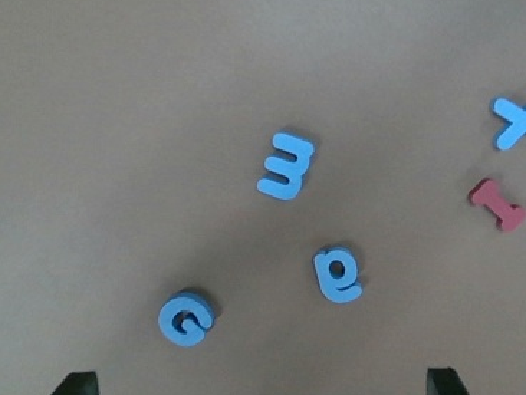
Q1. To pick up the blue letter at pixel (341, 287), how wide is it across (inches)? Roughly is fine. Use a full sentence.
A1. To fit around the blue letter at pixel (341, 287), the fingers should spread 1 inch.

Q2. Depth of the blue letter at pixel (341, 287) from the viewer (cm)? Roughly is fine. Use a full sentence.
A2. In this image, the depth of the blue letter at pixel (341, 287) is roughly 33 centimeters.

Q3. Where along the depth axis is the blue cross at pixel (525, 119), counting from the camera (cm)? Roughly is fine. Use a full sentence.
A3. Along the camera's viewing axis, the blue cross at pixel (525, 119) is 30 centimeters out.

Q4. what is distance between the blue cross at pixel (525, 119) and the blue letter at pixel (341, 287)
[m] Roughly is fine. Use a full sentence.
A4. The Euclidean distance from the blue cross at pixel (525, 119) to the blue letter at pixel (341, 287) measures 0.14 meters.

